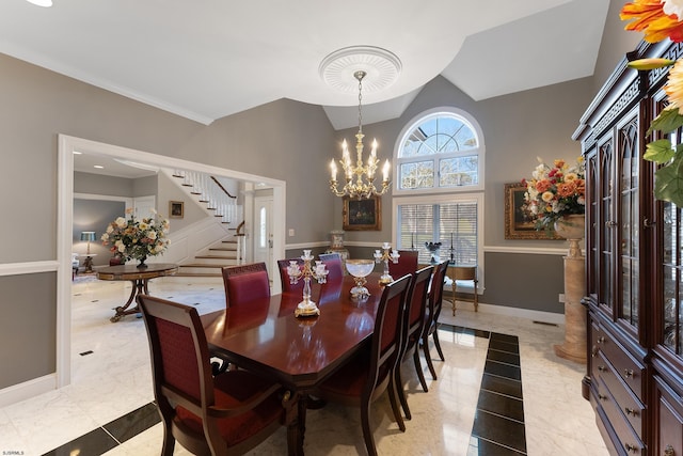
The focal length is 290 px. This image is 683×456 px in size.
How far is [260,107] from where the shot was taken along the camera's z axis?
427cm

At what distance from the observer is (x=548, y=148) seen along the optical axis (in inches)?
157

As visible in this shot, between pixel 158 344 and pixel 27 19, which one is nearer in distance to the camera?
pixel 158 344

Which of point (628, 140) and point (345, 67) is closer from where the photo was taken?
point (628, 140)

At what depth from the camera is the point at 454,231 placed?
4.70 m

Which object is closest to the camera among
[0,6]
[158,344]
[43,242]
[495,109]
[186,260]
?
[158,344]

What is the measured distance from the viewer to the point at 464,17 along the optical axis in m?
1.83

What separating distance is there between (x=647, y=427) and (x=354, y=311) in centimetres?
145

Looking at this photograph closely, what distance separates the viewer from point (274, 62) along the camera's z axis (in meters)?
2.14

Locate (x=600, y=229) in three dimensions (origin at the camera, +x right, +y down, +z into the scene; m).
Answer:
(1.72, 0.01, 1.91)

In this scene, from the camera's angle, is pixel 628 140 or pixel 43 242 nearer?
pixel 628 140

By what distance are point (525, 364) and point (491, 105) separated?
11.9 feet

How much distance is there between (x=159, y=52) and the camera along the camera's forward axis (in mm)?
1961

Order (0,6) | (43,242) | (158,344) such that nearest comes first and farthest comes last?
1. (158,344)
2. (0,6)
3. (43,242)

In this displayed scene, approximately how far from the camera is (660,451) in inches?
44.9

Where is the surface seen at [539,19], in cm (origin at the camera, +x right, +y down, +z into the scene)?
(230, -242, 334)

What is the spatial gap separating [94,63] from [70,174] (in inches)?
34.8

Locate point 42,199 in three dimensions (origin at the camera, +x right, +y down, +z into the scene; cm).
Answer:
(-228, -22, 219)

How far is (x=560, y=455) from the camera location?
5.40ft

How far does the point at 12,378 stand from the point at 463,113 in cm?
580

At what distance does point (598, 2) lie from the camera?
10.0 ft

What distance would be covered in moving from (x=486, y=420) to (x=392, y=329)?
3.27 ft

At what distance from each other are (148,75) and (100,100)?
0.66 m
